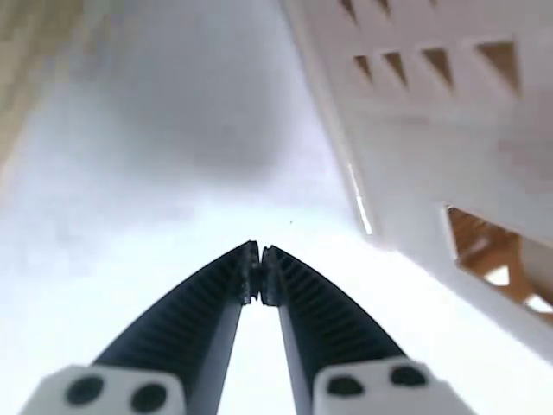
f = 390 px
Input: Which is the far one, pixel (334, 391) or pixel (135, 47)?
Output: pixel (135, 47)
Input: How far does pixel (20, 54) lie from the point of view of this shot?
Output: 121 millimetres
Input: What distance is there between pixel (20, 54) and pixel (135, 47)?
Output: 34 millimetres
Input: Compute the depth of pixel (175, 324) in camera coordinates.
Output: 96 millimetres
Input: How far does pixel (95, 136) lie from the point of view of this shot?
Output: 136 millimetres
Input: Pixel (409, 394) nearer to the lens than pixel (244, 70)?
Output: yes
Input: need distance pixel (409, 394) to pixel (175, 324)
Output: 54 millimetres
